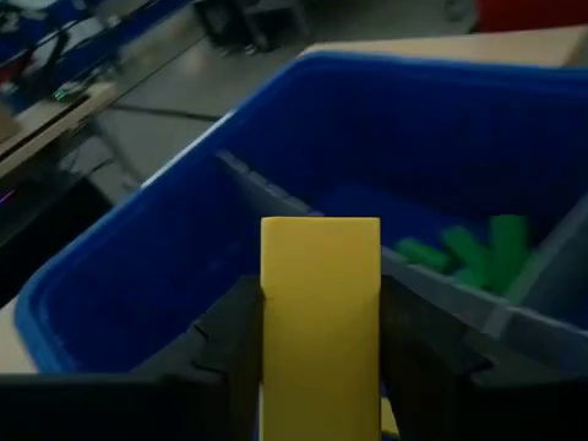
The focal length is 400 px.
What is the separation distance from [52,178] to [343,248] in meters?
2.063

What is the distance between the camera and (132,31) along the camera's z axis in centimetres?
436.3

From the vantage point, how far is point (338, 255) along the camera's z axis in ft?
0.315

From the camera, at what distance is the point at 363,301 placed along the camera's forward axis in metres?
0.095

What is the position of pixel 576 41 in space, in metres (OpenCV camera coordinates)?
(0.517, -0.329, 0.731)

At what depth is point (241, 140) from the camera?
18.60 inches

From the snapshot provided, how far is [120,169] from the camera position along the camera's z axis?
2481 millimetres

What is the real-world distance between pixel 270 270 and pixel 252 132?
0.406 meters

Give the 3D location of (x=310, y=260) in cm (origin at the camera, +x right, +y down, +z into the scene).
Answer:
(0.4, 1.0, 9.6)

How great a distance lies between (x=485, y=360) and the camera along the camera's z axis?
62mm

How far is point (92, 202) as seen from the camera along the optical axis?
168.4 centimetres

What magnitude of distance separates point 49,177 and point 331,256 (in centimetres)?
210.4

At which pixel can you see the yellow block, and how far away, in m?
(321, 311), 0.094 m

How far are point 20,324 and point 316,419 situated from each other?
33.7cm

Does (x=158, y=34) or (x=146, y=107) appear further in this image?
(x=158, y=34)

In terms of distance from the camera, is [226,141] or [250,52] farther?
[250,52]

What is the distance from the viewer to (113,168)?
97.65 inches

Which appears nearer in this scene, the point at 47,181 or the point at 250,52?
the point at 47,181
